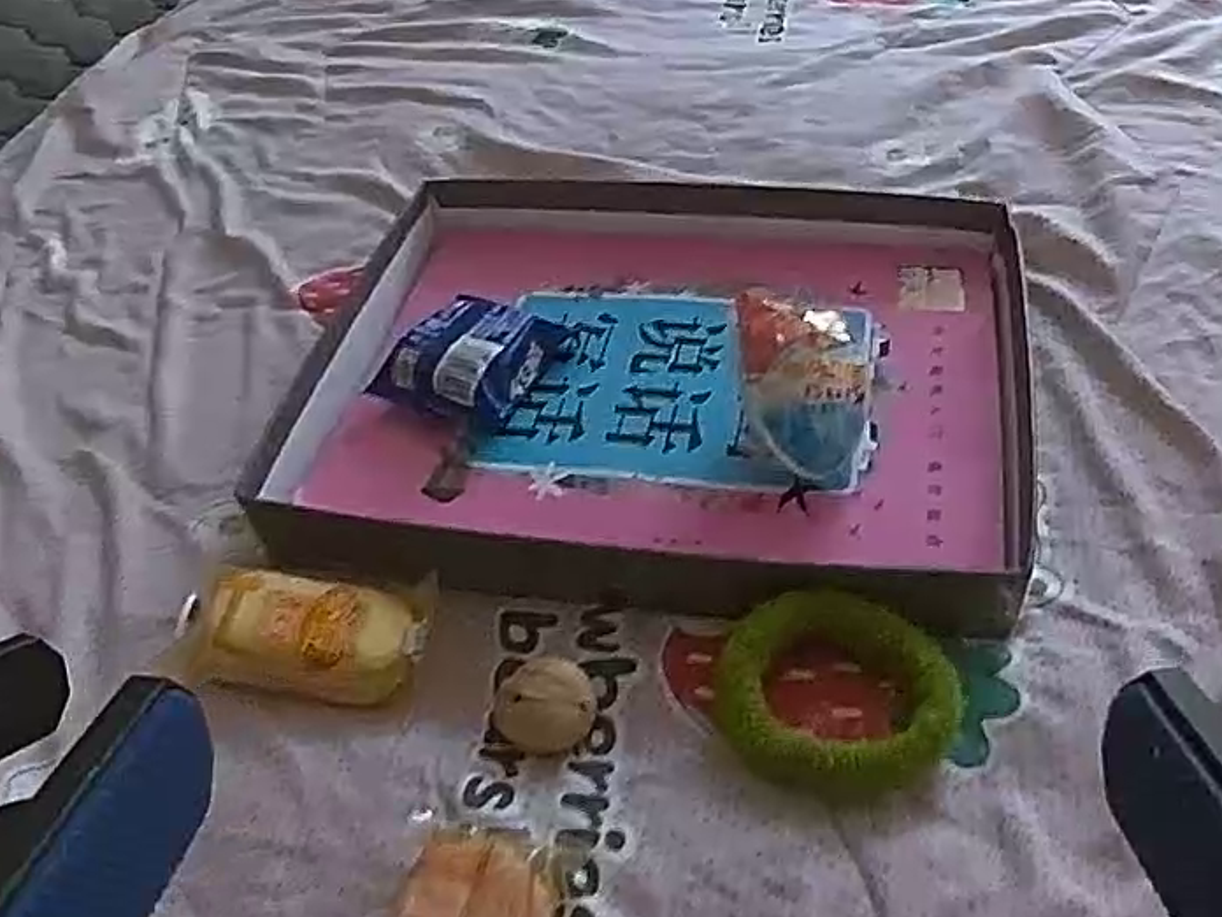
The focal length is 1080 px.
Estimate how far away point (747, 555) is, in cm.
36.3
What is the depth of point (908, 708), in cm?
33.8
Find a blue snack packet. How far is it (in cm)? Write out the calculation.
Pixel: (474, 352)
Endpoints: (404, 332), (529, 388)
Span in pixels = √((529 − 404)² + (388 − 332)²) = 137 px
True span ≈ 6.3 cm
Depth = focal length × true span / span in pixels = 1080 × 6.3 / 137 = 49.7 cm
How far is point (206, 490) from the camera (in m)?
0.449
